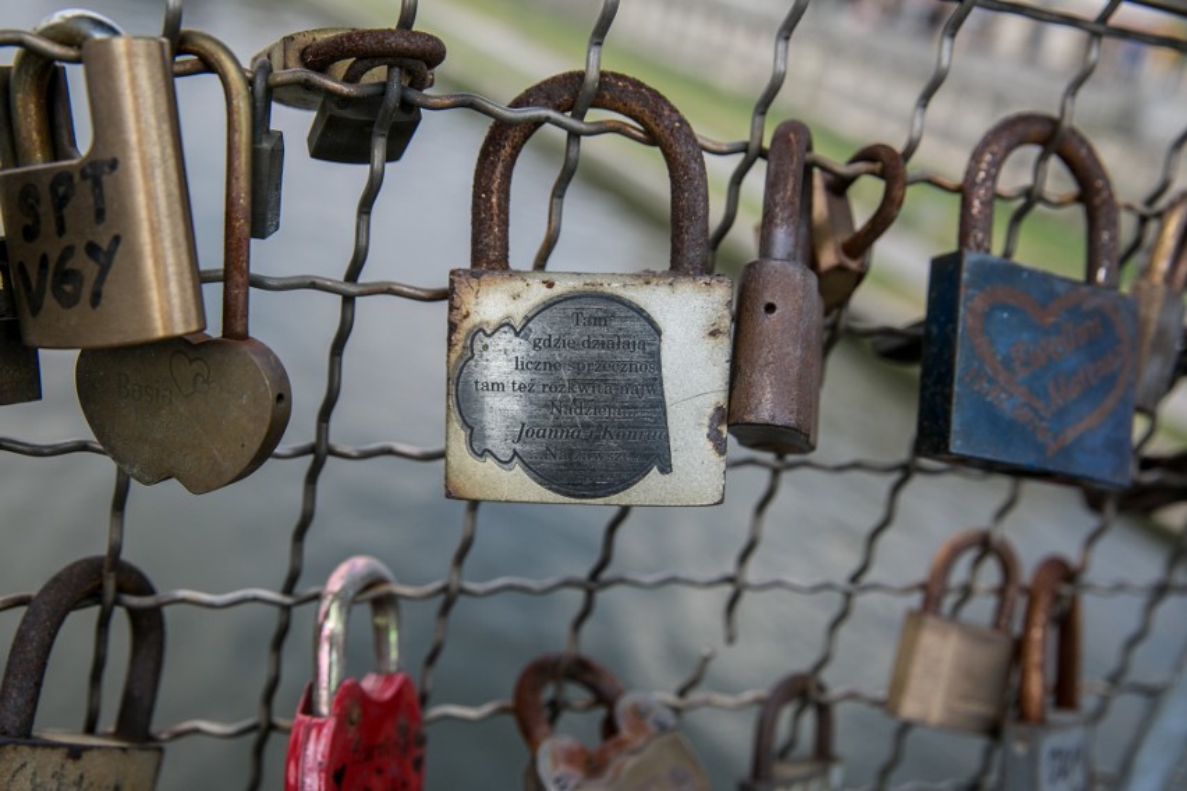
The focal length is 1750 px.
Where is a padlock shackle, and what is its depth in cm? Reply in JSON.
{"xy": [236, 176], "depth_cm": 29.3}
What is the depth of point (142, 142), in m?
0.277
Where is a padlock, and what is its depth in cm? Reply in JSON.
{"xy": [197, 373], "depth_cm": 29.7}
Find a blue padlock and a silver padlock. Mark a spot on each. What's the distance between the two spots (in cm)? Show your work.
Blue padlock: at (1030, 337), depth: about 34.9 cm
Silver padlock: at (956, 651), depth: about 41.2 cm
Gap across the image: about 7.2 cm
Depth gap = 41.2 - 34.9 = 6.3 cm
Total distance = sqrt(gap across the image^2 + depth gap^2) = sqrt(7.2^2 + 6.3^2) = 9.6 cm
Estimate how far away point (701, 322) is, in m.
0.313
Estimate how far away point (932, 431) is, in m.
0.342
